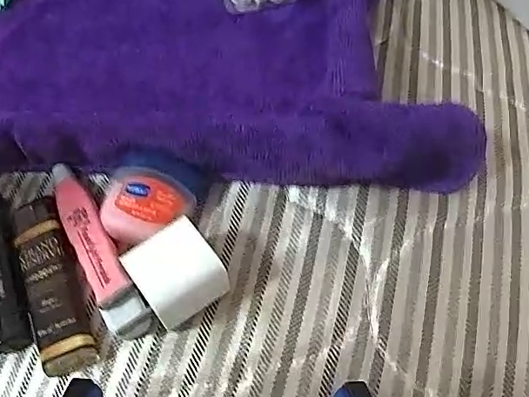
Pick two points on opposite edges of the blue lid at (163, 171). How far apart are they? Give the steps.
Real span ~ 3.6 cm
Opposite edges: (124, 156), (209, 190)
Span in pixels = sqrt((209 - 124)**2 + (190 - 156)**2) = 92 px
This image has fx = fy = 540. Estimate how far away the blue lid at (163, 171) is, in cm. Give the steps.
Depth = focal length * real span / span in pixels = 540 * 3.6 / 92 = 21.1 cm
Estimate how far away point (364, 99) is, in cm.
17.8
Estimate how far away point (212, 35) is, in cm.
25.6
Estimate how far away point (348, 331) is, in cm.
18.2
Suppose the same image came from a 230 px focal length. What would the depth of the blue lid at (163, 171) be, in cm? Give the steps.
Depth = focal length * real span / span in pixels = 230 * 3.6 / 92 = 9.0 cm
